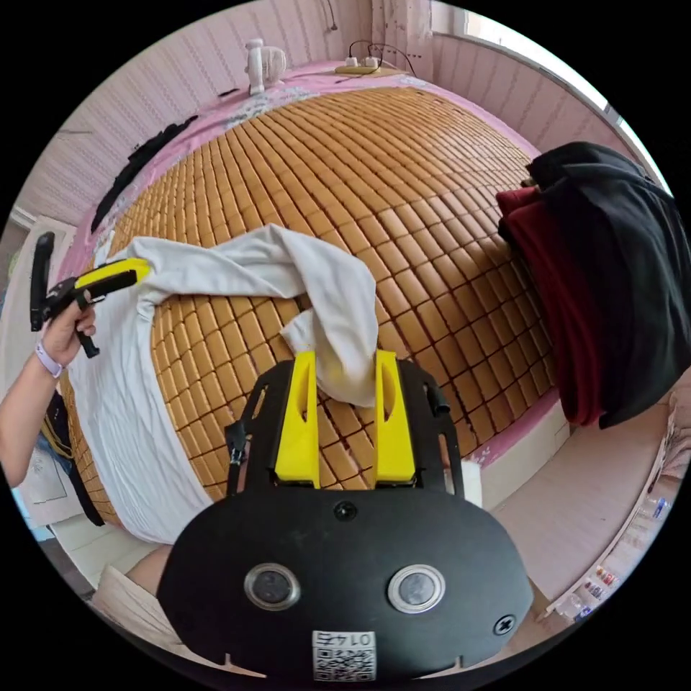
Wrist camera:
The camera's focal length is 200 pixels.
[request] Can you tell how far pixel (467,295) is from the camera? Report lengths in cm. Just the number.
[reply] 19.6
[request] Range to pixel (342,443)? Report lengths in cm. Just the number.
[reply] 19.0
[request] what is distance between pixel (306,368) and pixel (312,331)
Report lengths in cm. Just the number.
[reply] 9.6
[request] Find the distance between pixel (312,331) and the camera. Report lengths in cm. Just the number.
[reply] 19.2
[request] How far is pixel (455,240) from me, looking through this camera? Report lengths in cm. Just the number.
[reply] 20.4
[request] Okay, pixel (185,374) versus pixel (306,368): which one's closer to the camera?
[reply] pixel (306,368)
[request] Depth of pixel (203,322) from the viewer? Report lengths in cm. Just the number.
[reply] 21.3
